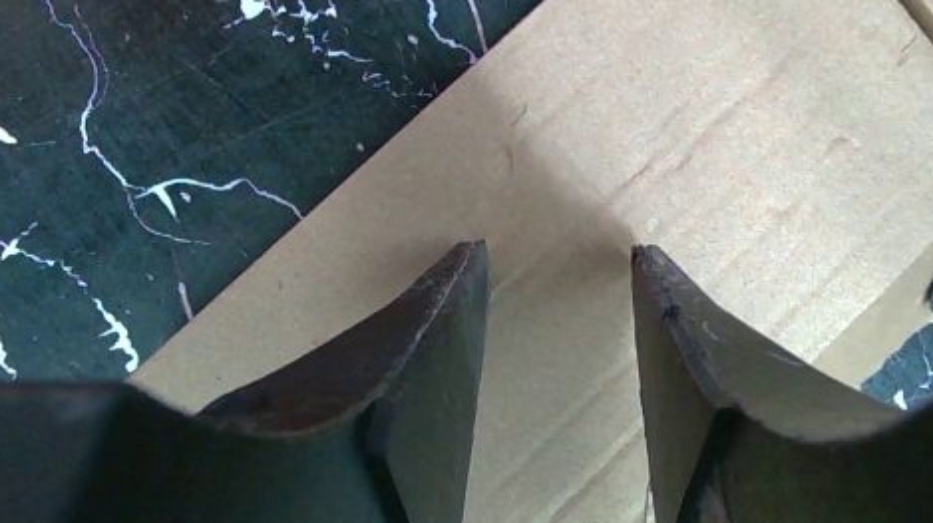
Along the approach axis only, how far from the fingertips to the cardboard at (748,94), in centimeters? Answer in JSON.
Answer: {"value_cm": 2.8}
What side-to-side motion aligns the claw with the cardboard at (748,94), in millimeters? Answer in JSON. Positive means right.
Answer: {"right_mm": 37}
